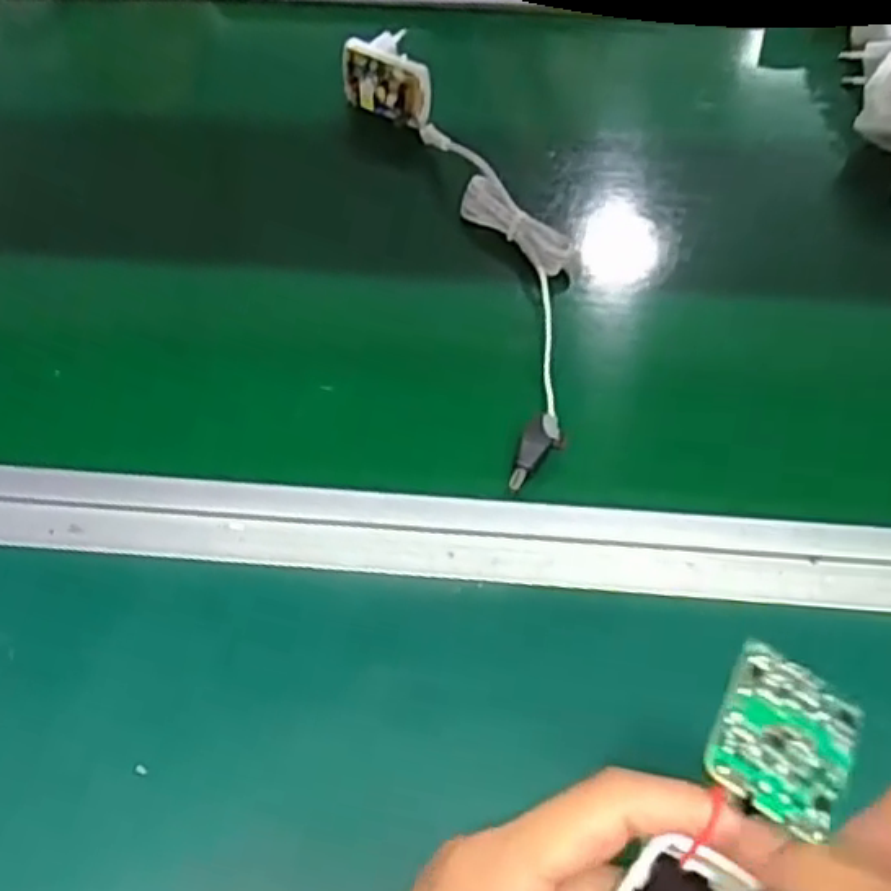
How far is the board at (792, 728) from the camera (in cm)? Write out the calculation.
Edges: (810, 670), (758, 815)
Actual size ≈ 4.0 cm
Apparent size = √((810 − 758)² + (815 − 670)²) = 154 px
Focal length ≈ 940 px
Distance = focal length × actual size ÷ apparent size = 940 × 4.0 ÷ 154 = 24.4 cm
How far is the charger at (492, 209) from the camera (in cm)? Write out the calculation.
Edges: (388, 31), (559, 447)
Actual size ≈ 24.6 cm
Apparent size = √((559 − 388)² + (447 − 31)²) = 450 px
Distance = focal length × actual size ÷ apparent size = 940 × 24.6 ÷ 450 = 51.4 cm
